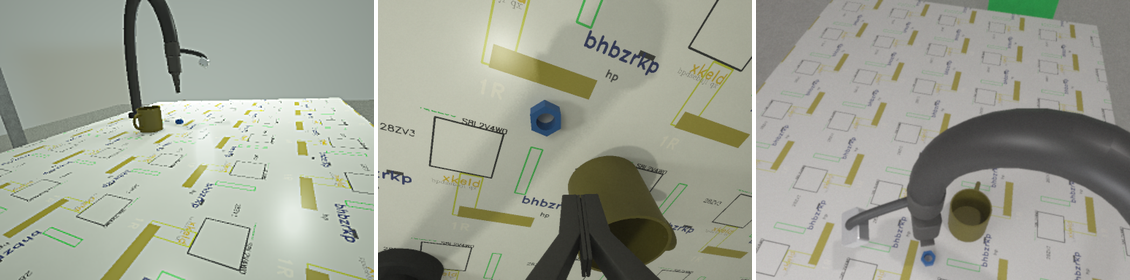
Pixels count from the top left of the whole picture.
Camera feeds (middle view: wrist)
Prompt: farther from camera: the spot at (495, 188) than the nut at (545, 126)?
Response: Yes.

Prompt: How distant is the nut at (545, 126) from the spot at (581, 3) (centimeters)? Reply in plain English.
Response: That's roughly 10.0 cm.

Prompt: Could you check if the spot at (463, 118) is closer to the camera than 41 cm?
Response: Yes.

Prompt: Straight-line distance, the spot at (655, 234) to the mug at (625, 203) (centimeters)? Reply in plain English.
Response: Just about 6.5 cm.

Prompt: I'm checking: the mug at (625, 203) further than 10 cm from the camera?
Response: Yes.

